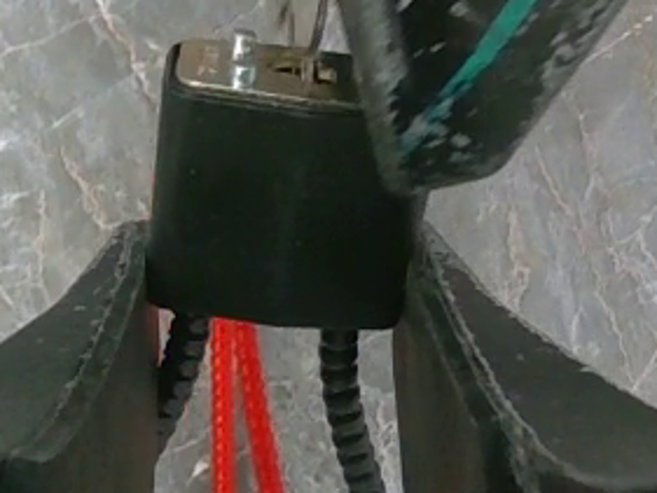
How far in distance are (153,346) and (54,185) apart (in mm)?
127

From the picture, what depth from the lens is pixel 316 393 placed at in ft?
0.872

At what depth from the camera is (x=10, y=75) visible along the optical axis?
0.230 meters

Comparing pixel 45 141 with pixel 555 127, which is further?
pixel 555 127

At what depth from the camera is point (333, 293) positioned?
126 millimetres

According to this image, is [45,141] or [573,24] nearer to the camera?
[573,24]

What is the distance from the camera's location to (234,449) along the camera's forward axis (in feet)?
0.843

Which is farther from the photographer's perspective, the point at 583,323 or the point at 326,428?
the point at 583,323

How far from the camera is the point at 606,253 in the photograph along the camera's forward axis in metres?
0.295

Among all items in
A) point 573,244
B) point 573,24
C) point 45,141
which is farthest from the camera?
point 573,244

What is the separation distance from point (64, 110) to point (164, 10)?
1.37 inches

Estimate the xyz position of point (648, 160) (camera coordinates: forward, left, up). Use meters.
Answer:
(0.298, -0.094, 0.026)

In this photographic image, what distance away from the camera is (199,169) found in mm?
117

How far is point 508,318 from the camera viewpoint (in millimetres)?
106

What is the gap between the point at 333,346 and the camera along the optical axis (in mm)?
136

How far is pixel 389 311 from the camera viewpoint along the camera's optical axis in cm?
12.9

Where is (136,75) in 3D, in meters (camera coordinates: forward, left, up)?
(0.241, 0.046, 0.042)

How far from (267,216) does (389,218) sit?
1.5 centimetres

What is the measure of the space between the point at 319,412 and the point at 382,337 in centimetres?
2.5

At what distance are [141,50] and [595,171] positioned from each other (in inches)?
5.29

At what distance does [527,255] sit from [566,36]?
0.641 ft

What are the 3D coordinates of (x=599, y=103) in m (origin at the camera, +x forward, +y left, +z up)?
(0.290, -0.078, 0.041)

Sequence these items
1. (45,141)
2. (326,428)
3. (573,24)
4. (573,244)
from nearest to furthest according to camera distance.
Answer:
(573,24)
(45,141)
(326,428)
(573,244)
